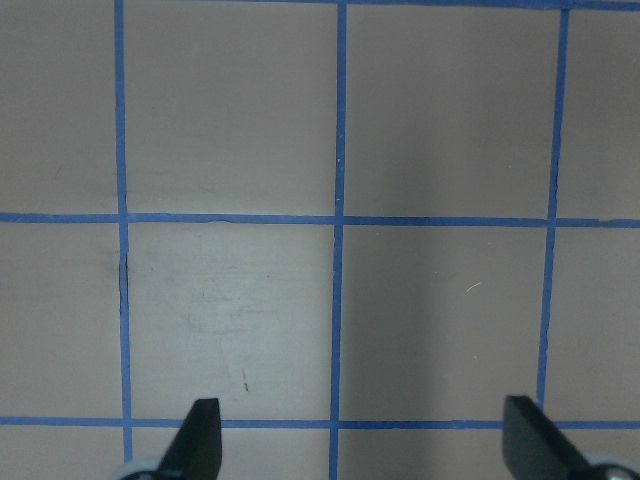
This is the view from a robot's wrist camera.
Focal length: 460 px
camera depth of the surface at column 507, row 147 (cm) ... 51.6
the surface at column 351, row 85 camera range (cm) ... 50.8
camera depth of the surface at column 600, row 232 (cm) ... 52.7
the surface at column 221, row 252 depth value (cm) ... 52.2
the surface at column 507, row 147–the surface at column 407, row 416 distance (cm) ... 32.9
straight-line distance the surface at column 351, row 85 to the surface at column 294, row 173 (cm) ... 11.5
